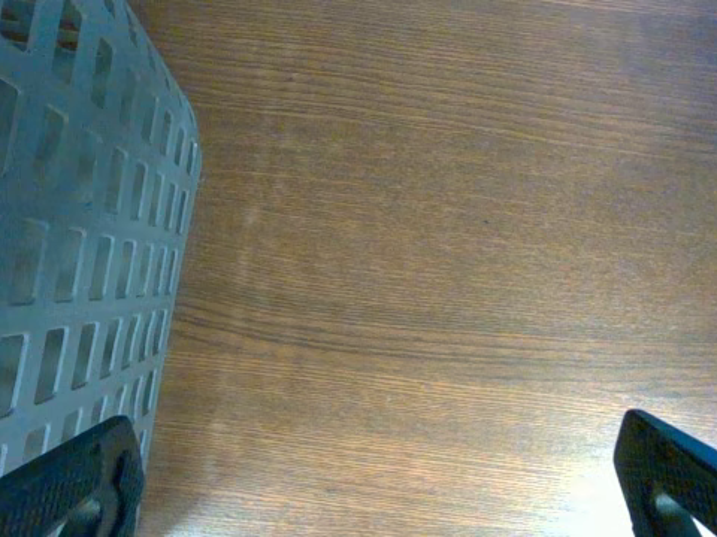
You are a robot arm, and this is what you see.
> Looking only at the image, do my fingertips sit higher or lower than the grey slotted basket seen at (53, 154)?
lower
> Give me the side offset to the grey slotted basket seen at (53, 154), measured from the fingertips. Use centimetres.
12 left
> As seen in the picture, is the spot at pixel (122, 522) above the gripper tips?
no
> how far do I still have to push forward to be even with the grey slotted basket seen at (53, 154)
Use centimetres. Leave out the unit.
11
